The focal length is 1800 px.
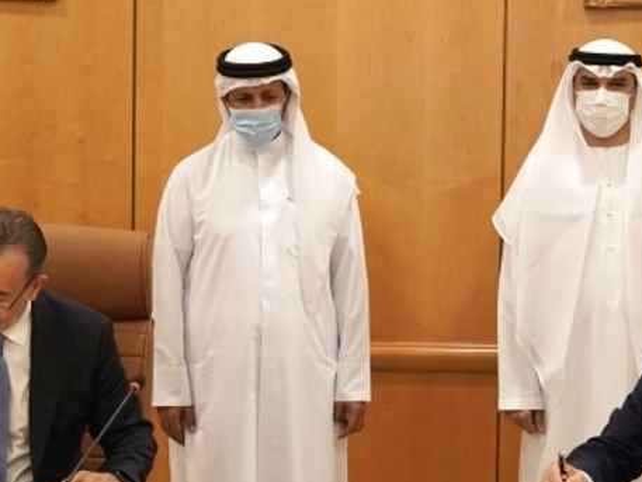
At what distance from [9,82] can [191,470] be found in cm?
134

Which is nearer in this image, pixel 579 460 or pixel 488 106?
pixel 579 460

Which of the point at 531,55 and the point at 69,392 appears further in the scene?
the point at 531,55

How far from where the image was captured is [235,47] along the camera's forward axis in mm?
4910

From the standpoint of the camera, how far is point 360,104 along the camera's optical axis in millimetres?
5164

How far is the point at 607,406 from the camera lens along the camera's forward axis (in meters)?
4.62

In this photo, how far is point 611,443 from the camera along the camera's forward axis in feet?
11.4

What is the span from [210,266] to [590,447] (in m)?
1.45

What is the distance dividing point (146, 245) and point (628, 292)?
135 cm

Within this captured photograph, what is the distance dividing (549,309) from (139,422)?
56.3 inches

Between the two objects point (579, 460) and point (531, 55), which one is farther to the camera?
point (531, 55)

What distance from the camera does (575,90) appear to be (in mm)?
4677

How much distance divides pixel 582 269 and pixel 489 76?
2.50 feet

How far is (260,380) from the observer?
4604mm

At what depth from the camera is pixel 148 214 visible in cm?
523

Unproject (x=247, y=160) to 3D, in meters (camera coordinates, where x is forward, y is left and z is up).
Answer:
(4.66, 0.19, 0.21)

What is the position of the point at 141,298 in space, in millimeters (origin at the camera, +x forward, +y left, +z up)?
(3916, 390, -125)

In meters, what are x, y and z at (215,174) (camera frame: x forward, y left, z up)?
(4.65, 0.27, 0.17)

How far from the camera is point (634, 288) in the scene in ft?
15.1

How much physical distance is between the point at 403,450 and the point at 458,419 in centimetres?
18

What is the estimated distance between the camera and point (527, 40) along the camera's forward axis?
512 cm
